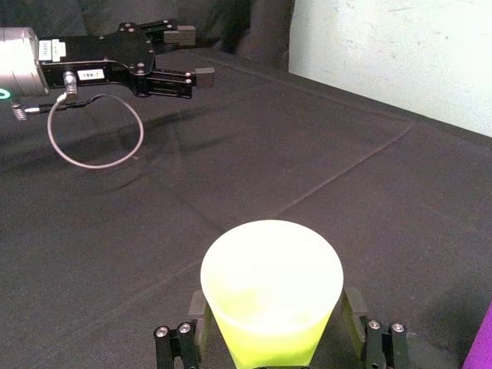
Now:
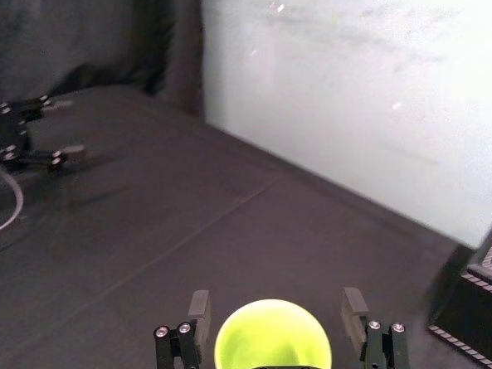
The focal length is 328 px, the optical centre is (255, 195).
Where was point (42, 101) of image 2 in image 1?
[165, 24]
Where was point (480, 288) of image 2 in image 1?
out of view
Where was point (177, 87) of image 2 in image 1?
[262, 49]
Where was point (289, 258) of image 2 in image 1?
[455, 209]
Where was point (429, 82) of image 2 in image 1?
out of view
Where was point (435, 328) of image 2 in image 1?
out of view
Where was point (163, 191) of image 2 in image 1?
[279, 138]
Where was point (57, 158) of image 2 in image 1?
[189, 79]
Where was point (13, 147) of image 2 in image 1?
[142, 64]
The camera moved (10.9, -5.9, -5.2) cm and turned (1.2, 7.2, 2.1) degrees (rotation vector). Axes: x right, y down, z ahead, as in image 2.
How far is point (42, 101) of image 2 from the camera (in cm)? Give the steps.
Match in image 1: (165, 24)
Lens distortion: small
Without the rotation = (165, 24) rotated by (-1.2, -7.2, -2.1) degrees = (114, 29)
Shift in x = 114 - 42 = 72 px
Pixels from centre = 114 - 255 = -141 px
Depth = (focal length * move right - pixels from centre * move ahead) / shift = (328 * 10.9 - (-141) * (-5.2)) / 72 = (3575.2 - 733.2) / 72 = 2842 / 72 = 39.5 cm
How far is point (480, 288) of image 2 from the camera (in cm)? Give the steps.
Match in image 1: out of view, so can't triangulate
Estimated depth ~ 24.6 cm
